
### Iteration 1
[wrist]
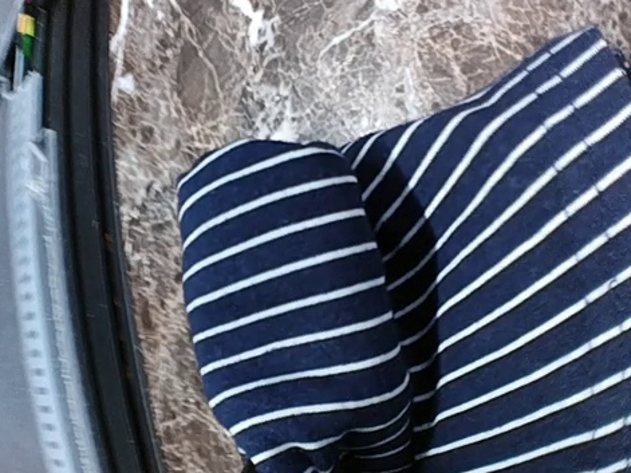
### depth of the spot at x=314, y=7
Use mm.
Close to 125 mm.

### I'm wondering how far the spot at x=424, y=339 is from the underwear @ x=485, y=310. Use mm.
The distance is about 17 mm.

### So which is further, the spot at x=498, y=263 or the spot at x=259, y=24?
I think the spot at x=259, y=24.

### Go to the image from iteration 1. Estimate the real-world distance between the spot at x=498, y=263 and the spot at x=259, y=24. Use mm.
The distance is about 106 mm.

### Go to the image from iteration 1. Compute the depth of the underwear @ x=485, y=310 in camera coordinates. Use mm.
Around 82 mm.


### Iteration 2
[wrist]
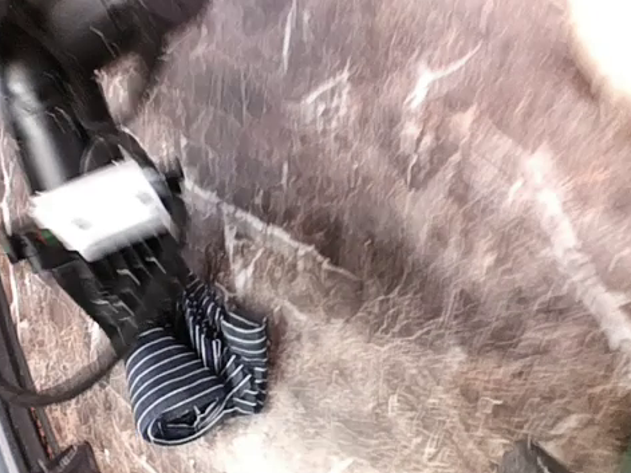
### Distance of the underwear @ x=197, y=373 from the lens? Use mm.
That's 231 mm.

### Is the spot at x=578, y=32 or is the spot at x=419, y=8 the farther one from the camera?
The spot at x=419, y=8 is farther.

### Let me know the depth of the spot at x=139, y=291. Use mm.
The camera is 147 mm from the spot at x=139, y=291.

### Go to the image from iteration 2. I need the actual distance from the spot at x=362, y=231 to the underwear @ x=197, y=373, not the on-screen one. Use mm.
Around 120 mm, point to point.

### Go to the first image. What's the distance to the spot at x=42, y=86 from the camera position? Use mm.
I'd say 234 mm.

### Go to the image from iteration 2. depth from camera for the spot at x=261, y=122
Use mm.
314 mm.

